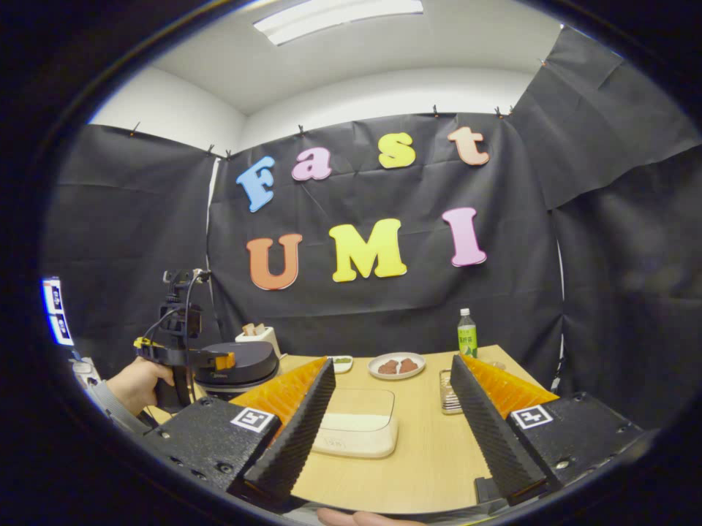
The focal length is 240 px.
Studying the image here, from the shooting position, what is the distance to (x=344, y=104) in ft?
5.037

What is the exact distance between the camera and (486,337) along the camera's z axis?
0.865m

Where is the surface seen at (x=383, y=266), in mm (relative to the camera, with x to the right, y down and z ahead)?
(149, 17, 1063)

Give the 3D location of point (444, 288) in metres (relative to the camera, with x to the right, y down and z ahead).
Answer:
(0.412, 0.131, 0.964)

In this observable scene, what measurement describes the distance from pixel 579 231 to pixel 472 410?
100.9cm

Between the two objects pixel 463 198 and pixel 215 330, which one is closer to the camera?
pixel 463 198

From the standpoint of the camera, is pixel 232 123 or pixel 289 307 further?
pixel 232 123

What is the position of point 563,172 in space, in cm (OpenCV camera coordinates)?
(86.1, -45.4, 59.6)

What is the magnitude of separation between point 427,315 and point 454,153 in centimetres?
93.6

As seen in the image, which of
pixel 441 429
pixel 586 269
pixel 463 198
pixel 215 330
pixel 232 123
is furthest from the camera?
pixel 232 123

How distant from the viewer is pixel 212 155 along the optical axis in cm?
119.6

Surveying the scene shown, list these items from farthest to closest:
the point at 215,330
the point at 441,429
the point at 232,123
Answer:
1. the point at 232,123
2. the point at 215,330
3. the point at 441,429

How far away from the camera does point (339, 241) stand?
3.686 feet

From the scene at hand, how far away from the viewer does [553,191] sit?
0.700 m

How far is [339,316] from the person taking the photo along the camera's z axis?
42.22 inches

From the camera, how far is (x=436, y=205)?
101.6 cm

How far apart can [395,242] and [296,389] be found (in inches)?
39.50

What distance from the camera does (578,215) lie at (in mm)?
579

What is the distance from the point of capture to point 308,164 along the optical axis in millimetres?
1166

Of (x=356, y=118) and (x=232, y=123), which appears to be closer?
(x=356, y=118)

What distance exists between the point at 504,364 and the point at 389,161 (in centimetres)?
112.7

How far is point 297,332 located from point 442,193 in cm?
103.3

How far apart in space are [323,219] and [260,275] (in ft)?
1.510
